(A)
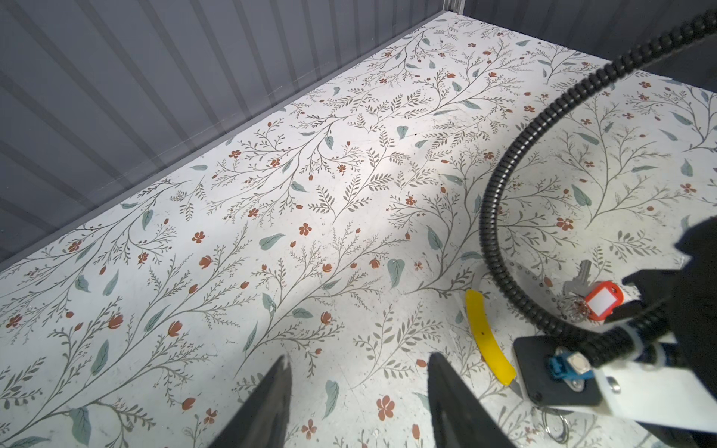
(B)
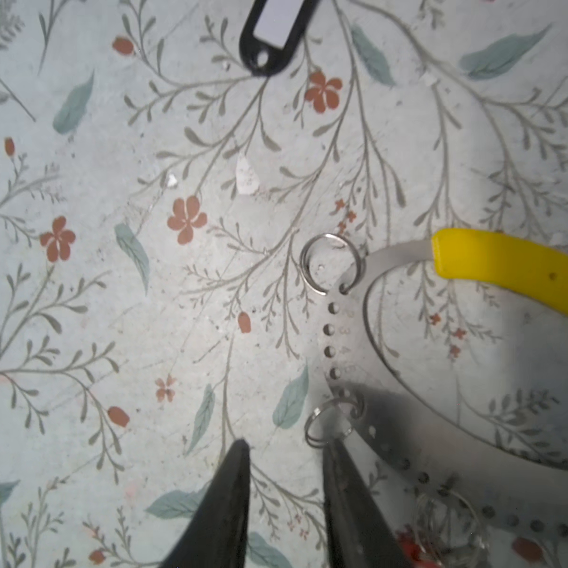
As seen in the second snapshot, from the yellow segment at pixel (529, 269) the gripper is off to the left.
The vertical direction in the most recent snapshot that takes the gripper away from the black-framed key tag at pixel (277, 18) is down.
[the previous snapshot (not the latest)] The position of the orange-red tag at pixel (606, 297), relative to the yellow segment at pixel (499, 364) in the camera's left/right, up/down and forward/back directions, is 117 millimetres right, 51 millimetres up and 20 millimetres forward.
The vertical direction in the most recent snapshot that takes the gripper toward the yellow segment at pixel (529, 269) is up.
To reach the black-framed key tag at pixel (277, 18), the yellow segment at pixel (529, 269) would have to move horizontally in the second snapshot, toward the left.
